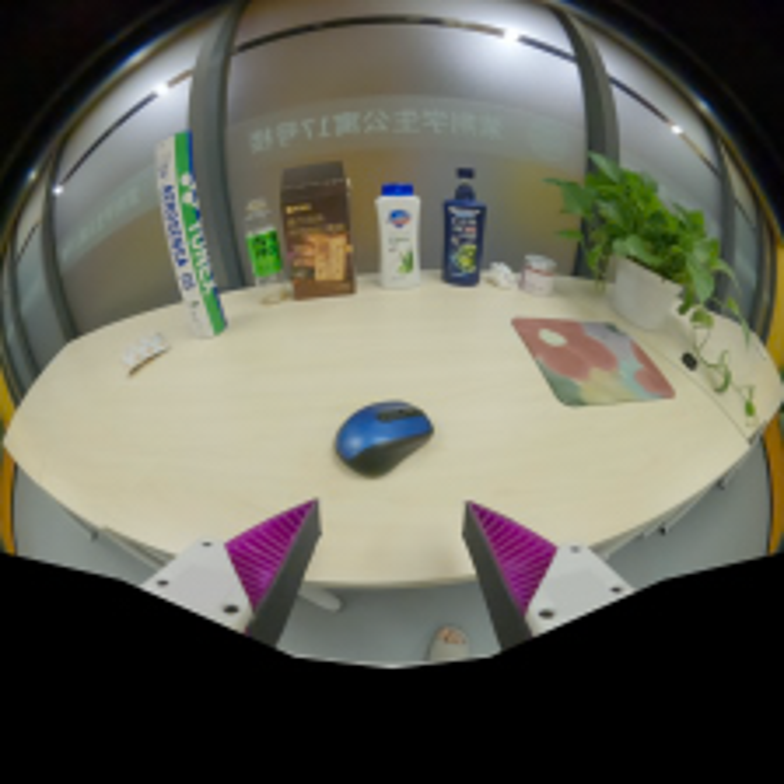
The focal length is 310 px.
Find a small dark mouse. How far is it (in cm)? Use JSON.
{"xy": [372, 439], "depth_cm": 25.5}
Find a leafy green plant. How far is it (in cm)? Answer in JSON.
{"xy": [621, 211], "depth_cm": 34.0}
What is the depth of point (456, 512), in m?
0.23
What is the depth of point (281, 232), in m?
0.63
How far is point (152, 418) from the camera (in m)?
0.32
